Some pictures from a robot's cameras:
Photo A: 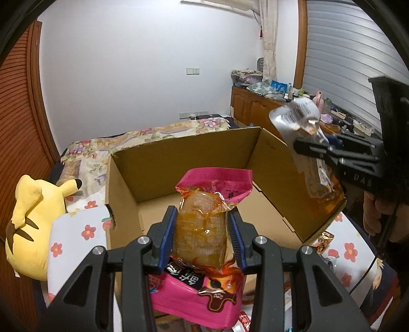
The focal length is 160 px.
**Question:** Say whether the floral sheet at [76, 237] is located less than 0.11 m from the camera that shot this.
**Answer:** no

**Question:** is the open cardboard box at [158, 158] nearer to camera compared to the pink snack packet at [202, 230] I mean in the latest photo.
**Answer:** no

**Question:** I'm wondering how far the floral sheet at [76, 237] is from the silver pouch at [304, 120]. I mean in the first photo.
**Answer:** I'd say 0.416 m.

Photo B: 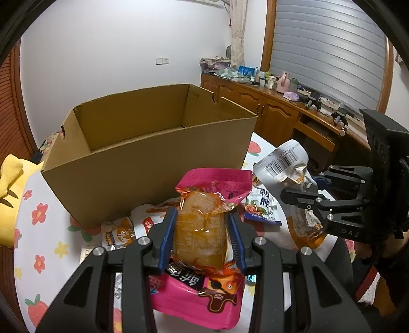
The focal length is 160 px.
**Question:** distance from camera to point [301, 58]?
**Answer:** Roughly 1.118 m.

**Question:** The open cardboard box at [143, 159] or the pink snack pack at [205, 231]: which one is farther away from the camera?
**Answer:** The open cardboard box is deeper.

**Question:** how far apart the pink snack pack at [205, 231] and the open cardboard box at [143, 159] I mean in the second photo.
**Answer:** That's roughly 0.110 m.

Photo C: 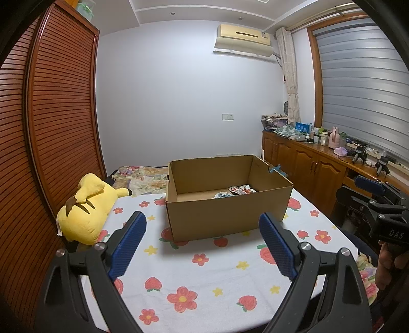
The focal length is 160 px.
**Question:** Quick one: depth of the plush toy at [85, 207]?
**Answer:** I'd say 0.525 m.

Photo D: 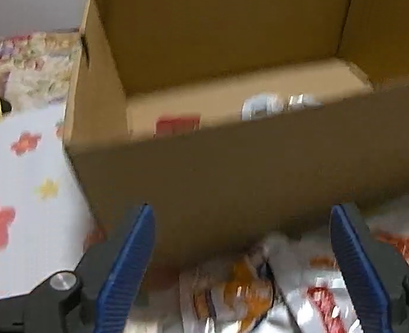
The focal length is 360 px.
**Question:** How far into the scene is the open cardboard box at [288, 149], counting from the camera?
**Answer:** Close to 0.177 m.

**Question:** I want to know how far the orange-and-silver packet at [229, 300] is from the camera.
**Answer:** It's about 0.208 m away.

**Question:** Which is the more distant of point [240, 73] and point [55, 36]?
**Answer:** point [55, 36]

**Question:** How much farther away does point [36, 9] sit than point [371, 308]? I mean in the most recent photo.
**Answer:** Approximately 1.712 m.

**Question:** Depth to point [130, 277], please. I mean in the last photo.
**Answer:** 0.095 m from the camera.

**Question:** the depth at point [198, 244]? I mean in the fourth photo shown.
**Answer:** Its depth is about 0.220 m.

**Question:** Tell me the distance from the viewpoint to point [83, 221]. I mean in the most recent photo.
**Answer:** Maybe 0.276 m.

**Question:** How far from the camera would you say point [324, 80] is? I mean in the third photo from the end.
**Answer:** I'd estimate 1.013 m.

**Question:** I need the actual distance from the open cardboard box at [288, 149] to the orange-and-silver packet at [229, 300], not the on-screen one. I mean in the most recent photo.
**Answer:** I'd say 0.098 m.

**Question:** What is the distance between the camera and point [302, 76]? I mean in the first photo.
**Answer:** I'd say 1.341 m.

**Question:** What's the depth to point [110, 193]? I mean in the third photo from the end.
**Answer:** About 0.167 m from the camera.

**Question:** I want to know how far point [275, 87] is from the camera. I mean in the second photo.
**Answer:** It's 1.419 m away.

